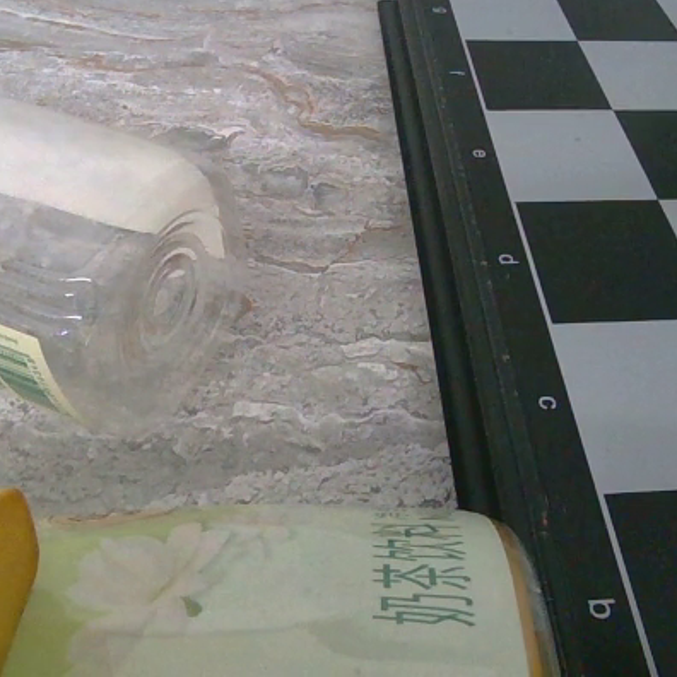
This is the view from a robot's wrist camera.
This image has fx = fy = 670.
The lateral offset of the pale-green-labelled bottle seen at x=289, y=600 from the gripper fingertips is 0.4 inches left.
